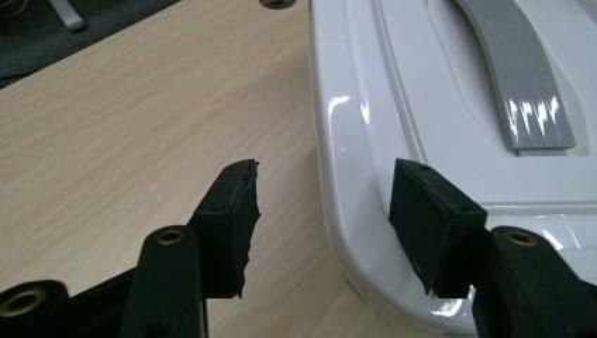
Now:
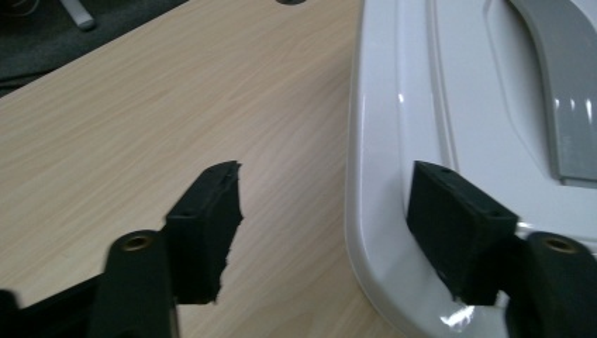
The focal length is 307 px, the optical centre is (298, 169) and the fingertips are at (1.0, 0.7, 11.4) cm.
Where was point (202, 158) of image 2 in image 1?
[184, 162]
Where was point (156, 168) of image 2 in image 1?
[138, 172]
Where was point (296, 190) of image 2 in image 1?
[278, 196]
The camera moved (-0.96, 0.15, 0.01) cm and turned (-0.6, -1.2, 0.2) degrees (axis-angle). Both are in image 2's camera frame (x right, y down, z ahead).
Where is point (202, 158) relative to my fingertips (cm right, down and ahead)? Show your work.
Same point in image 1: (184, 162)
Lens distortion: small
Without the rotation = (184, 162) rotated by (0.6, 1.2, -0.2) degrees = (191, 159)
Disparity in x = 191 − 202 = -11 px
Pixels from centre = 191 − 298 = -107 px
Depth = (focal length × move right − pixels from centre × move ahead) ÷ disparity = (307 × (-0.96) − (-107) × 0.01) ÷ (-11) = (-294.72 − (-1.07)) ÷ (-11) = -293.65 ÷ (-11) = 26.7 cm
Right of the camera = (x − centre x) × depth ÷ focal length = (202 − 298) × 26.7 ÷ 307 = -8.3 cm
Down from the camera = (y − centre y) × depth ÷ focal length = (158 − 169) × 26.7 ÷ 307 = -1.0 cm
From the fingertips = (right, down, depth) − fingertips = (-8.3, -1.0, 26.7) − (1.0, 0.7, 11.4) = (-9.3, -1.7, 15.3) cm
Between the fingers? no
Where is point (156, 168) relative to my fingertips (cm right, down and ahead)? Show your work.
Same point in image 1: (138, 172)
Lens distortion: small, but the parallax is too slight for a reliable depth
Depth by eye ≈ 26.8 cm
Right of the camera = (x − centre x) × depth ÷ focal length = (156 − 298) × 26.8 ÷ 307 = -12.4 cm
Down from the camera = (y − centre y) × depth ÷ focal length = (168 − 169) × 26.8 ÷ 307 = -0.1 cm
From the fingertips = (right, down, depth) − fingertips = (-12.4, -0.1, 26.8) − (1.0, 0.7, 11.4) = (-13.4, -0.8, 15.4) cm
Between the fingers? no
